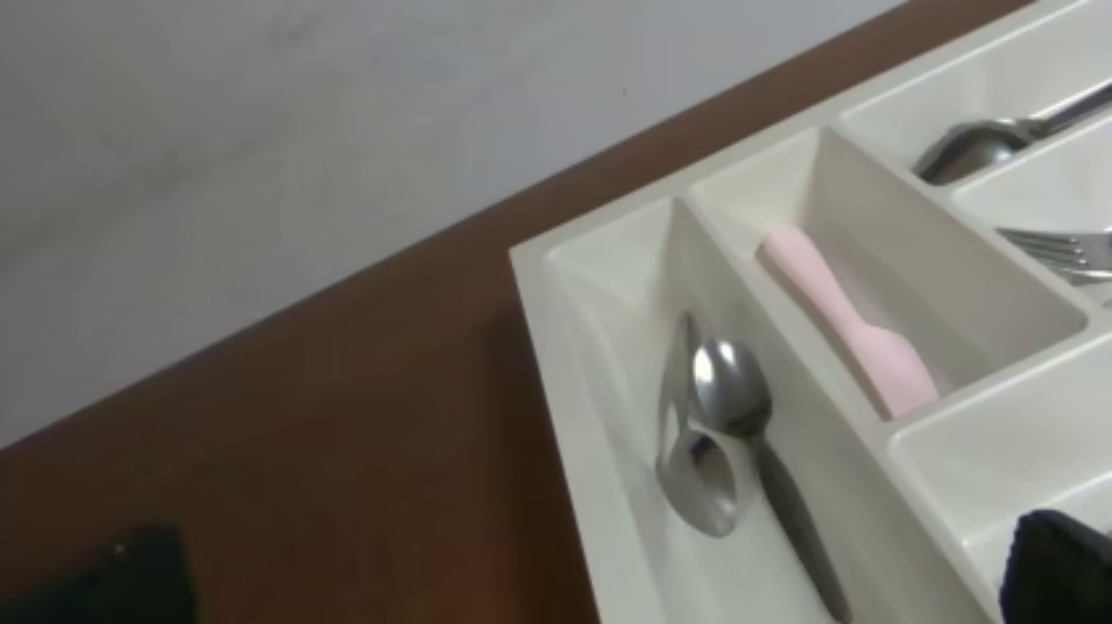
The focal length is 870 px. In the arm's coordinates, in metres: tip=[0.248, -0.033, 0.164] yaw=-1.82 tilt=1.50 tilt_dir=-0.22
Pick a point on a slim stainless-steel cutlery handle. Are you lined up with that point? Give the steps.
Slim stainless-steel cutlery handle: at (781, 492)
Where the gripper would land if lowered vertically: below the picture
Error right in the picture ≈ 0.002 m
Error up in the picture ≈ 0.161 m
Picture right, in the arm's axes = (cos(yaw), sin(yaw)) = (cos(-1.82), sin(-1.82)) = (-0.247, -0.969)
Picture up, in the arm's axes = (-sin(yaw), cos(yaw)) = (0.969, -0.247)
Move = error right × picture right + error up × picture up = 0.002 × (-0.247, -0.969) + 0.161 × (0.969, -0.247) = (0.156, -0.042) m
Target = tip + move = (0.248, -0.033) + (0.156, -0.042) = (0.404, -0.075) m
Distance to move = √(0.156² + (-0.042)²) = 0.162 m
Lined up (within 0.02 m)? 0.162 ≥ 0.02, so no
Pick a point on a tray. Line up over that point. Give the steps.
Tray: at (1108, 404)
Where the gripper would land if lowered vertically: below the picture
Error right in the picture ≈ 0.107 m
Error up in the picture ≈ 0.138 m
Picture right, in the arm's axes = (cos(yaw), sin(yaw)) = (cos(-1.82), sin(-1.82)) = (-0.247, -0.969)
Picture up, in the arm's axes = (-sin(yaw), cos(yaw)) = (0.969, -0.247)
Move = error right × picture right + error up × picture up = 0.107 × (-0.247, -0.969) + 0.138 × (0.969, -0.247) = (0.107, -0.138) m
Target = tip + move = (0.248, -0.033) + (0.107, -0.138) = (0.355, -0.171) m
Distance to move = √(0.107² + (-0.138)²) = 0.175 m
Lined up already (within 0.02 m)? 0.175 ≥ 0.02, so no
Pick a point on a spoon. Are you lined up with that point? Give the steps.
Spoon: at (736, 402)
Where the gripper would land if lowered vertically: below the picture
Error right in the picture ≈ -0.006 m
Error up in the picture ≈ 0.203 m
Picture right, in the arm's axes = (cos(yaw), sin(yaw)) = (cos(-1.82), sin(-1.82)) = (-0.247, -0.969)
Picture up, in the arm's axes = (-sin(yaw), cos(yaw)) = (0.969, -0.247)
Move = error right × picture right + error up × picture up = -0.006 × (-0.247, -0.969) + 0.203 × (0.969, -0.247) = (0.198, -0.044) m
Target = tip + move = (0.248, -0.033) + (0.198, -0.044) = (0.446, -0.077) m
Distance to move = √(0.198² + (-0.044)²) = 0.203 m
Lined up (within 0.02 m)? 0.203 ≥ 0.02, so no
